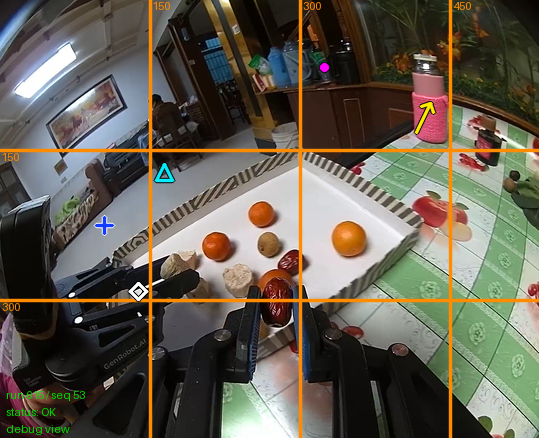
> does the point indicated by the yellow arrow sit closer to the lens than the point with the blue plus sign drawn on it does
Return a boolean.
true
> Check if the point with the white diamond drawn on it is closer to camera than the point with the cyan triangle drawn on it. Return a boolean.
true
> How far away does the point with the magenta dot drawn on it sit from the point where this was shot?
48.3 inches
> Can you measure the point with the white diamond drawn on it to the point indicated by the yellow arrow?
22.6 inches
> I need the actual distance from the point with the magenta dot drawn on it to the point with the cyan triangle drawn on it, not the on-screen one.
116.0 inches
